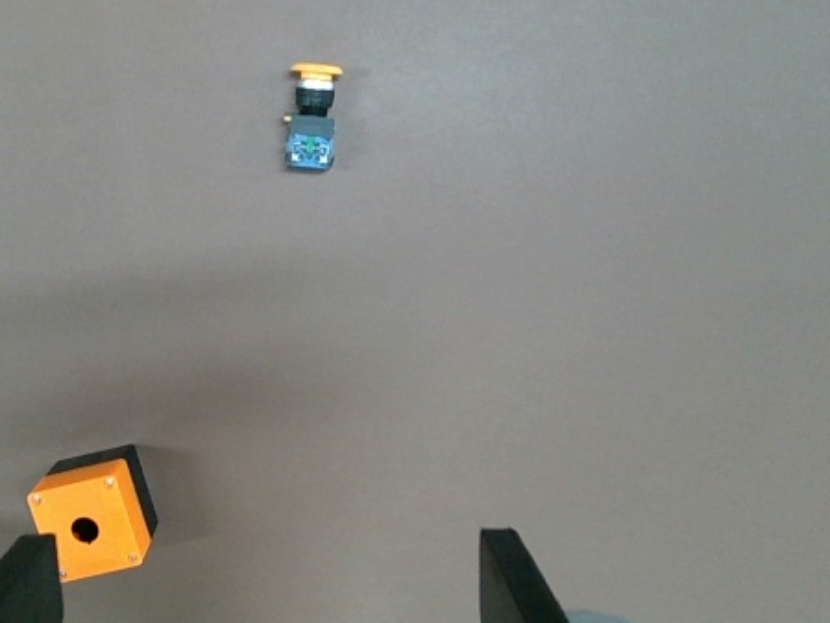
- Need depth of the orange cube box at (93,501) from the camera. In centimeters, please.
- 54.5 centimeters.
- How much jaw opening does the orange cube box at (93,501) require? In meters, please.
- 0.087 meters.
